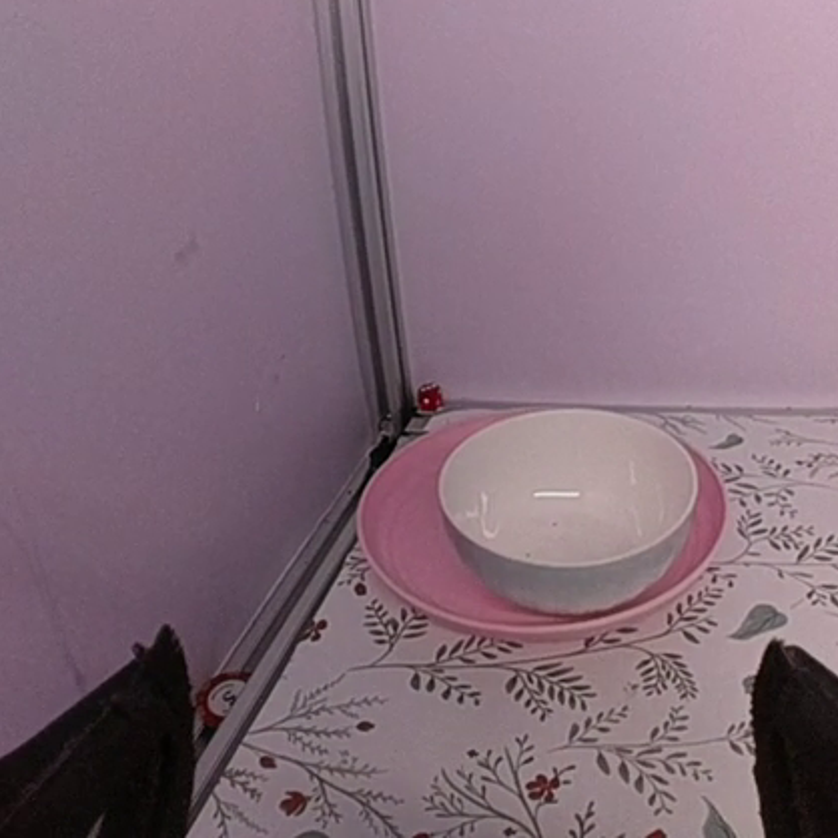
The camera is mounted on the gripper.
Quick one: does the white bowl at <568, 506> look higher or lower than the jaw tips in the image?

The white bowl at <568, 506> is higher in the image.

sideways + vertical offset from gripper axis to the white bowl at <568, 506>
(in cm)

The alignment correction needed for the white bowl at <568, 506> in the tool frame is 4.8 cm right and 12.8 cm down.

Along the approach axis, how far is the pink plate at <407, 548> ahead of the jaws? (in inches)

Around 7.7 in to go.

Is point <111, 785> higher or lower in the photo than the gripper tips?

Point <111, 785> is lower in the photo.

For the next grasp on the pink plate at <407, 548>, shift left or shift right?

Left.

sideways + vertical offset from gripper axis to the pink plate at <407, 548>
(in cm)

Aligning the claw with the pink plate at <407, 548> in gripper coordinates takes 3.3 cm left and 14.9 cm down.

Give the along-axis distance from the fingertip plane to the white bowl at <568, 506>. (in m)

Approximately 0.205 m.

